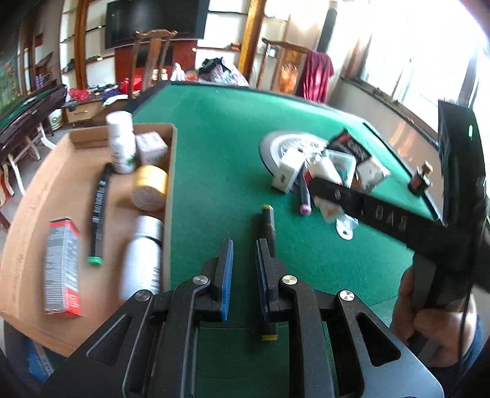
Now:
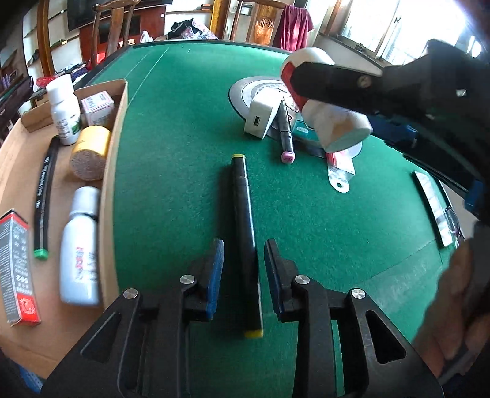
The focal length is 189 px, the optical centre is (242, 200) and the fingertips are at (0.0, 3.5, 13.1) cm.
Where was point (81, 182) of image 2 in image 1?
[136, 209]
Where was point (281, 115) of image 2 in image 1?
[302, 173]
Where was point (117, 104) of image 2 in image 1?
[169, 149]
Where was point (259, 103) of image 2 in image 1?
[285, 164]
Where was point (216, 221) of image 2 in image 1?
[248, 257]
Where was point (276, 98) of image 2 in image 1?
[299, 160]
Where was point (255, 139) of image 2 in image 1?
[281, 193]
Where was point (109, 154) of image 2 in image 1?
[168, 193]
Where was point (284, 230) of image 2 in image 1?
[297, 266]
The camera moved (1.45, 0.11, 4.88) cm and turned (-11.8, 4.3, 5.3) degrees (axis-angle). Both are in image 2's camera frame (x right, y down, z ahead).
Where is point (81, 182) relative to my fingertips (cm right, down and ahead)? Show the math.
Match in image 1: (136, 209)
Lens distortion: too large to triangulate
Depth by eye ≈ 12.6 cm
Right of the camera ≈ -14.8 cm
Down from the camera ≈ -1.7 cm
Offset = (right, down, depth) - fingertips = (-14.8, -1.7, 12.6) - (0.0, 3.5, 13.1) = (-14.8, -5.2, -0.5) cm
Between the fingers? no
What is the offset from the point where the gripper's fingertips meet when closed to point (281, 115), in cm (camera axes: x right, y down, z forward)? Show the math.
Match in image 1: (302, 173)
Lens distortion: too large to triangulate
Depth by eye ≈ 21.7 cm
Right of the camera ≈ 4.9 cm
Down from the camera ≈ -10.6 cm
Offset = (right, down, depth) - fingertips = (4.9, -10.6, 21.7) - (0.0, 3.5, 13.1) = (4.9, -14.1, 8.6) cm
Between the fingers? no
